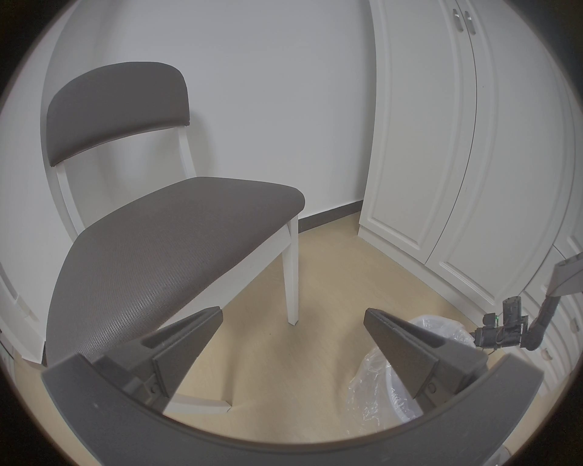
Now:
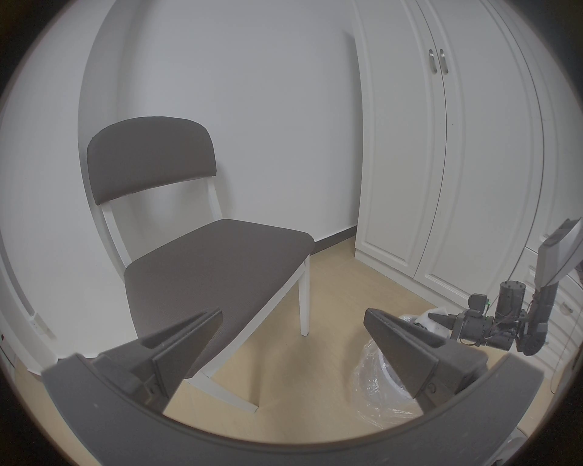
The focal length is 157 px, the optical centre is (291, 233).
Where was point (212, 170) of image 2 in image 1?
[184, 117]
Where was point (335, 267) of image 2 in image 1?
[334, 244]
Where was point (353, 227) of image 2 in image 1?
[359, 202]
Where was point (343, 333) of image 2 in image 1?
[339, 324]
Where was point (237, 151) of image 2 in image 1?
[221, 100]
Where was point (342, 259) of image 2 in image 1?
[342, 236]
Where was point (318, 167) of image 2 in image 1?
[321, 126]
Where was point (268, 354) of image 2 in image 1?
[247, 344]
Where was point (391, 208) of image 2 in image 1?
[406, 178]
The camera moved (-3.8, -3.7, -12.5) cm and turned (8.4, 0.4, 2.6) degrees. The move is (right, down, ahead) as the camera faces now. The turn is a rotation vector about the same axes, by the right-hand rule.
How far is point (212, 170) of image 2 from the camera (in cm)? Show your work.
Match in image 1: (184, 117)
Lens distortion: too large to triangulate
Depth ~ 47.7 cm
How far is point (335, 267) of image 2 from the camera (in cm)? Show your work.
Match in image 1: (334, 244)
Lens distortion: small
Without the rotation = (334, 244) rotated by (-8.4, -0.4, -2.6) degrees = (335, 265)
Parallax in y = 265 - 267 = -2 px, too small to triangulate
Depth ~ 93.3 cm
